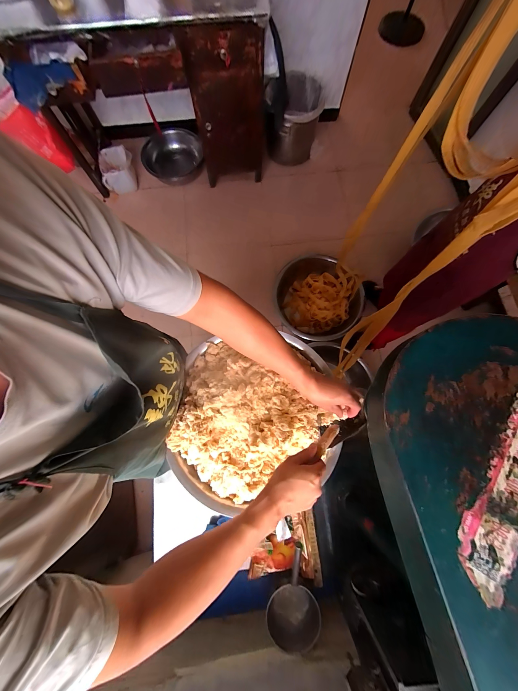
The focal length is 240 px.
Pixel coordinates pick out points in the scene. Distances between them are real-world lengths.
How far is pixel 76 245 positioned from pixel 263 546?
3.218 feet

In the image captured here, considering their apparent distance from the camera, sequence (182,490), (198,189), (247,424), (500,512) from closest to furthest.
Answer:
(500,512) → (247,424) → (182,490) → (198,189)

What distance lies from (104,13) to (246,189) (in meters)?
0.969

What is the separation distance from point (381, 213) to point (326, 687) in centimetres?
243.6

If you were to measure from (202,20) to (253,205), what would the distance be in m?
0.834

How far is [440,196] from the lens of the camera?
1613 millimetres

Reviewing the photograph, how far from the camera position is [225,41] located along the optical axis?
108.7cm

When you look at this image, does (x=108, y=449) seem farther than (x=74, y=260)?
Yes

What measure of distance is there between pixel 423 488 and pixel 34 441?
16.74 inches

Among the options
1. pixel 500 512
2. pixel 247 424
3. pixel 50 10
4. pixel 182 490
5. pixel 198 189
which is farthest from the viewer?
pixel 198 189

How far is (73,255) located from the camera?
0.216 meters

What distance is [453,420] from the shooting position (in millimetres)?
309

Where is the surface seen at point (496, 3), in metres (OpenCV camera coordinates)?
(0.433, -0.624, 0.430)

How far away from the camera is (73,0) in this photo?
1027 mm

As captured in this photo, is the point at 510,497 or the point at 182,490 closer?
the point at 510,497

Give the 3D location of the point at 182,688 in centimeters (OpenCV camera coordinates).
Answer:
(-20.4, 91.7, 63.1)

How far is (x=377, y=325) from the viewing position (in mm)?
864

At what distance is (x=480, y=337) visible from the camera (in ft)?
1.058

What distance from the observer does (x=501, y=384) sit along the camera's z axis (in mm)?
313

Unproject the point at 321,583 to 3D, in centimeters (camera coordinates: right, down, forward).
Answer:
(20.5, 77.6, 76.8)

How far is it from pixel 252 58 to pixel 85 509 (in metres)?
1.807

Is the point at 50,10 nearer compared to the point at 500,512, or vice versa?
the point at 500,512

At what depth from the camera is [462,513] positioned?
28.5 cm
